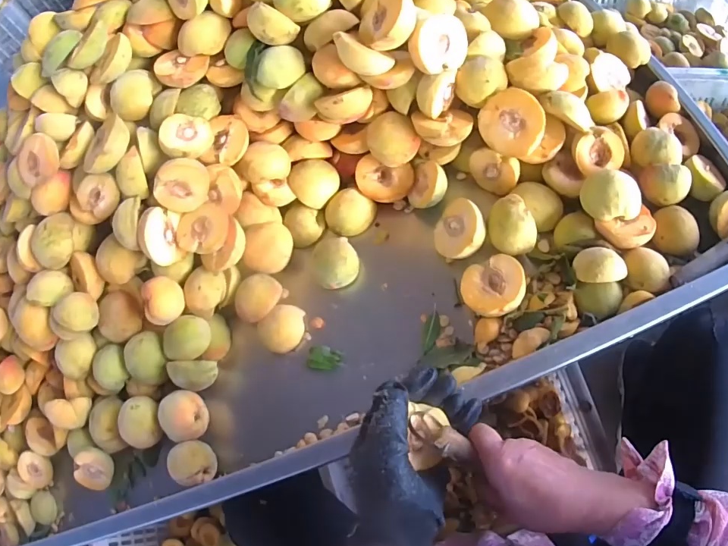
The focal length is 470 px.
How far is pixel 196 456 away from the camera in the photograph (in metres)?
0.443

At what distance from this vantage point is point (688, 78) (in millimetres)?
692

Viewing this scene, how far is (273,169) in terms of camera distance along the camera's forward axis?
1.704 ft

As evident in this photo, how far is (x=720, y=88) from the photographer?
686mm

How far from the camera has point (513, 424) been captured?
58.9 centimetres

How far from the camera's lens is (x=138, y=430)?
471mm

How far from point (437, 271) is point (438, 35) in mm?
253

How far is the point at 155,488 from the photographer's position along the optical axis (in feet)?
1.591

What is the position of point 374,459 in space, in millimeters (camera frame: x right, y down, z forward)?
(6, 131, 311)

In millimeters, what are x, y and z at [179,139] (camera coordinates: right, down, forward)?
(-198, -148, 460)

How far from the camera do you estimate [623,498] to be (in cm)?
25.5

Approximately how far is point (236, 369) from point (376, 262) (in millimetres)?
213

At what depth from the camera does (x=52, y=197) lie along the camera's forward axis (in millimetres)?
481

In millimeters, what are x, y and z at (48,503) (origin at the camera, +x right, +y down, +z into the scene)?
(-487, 311, 515)
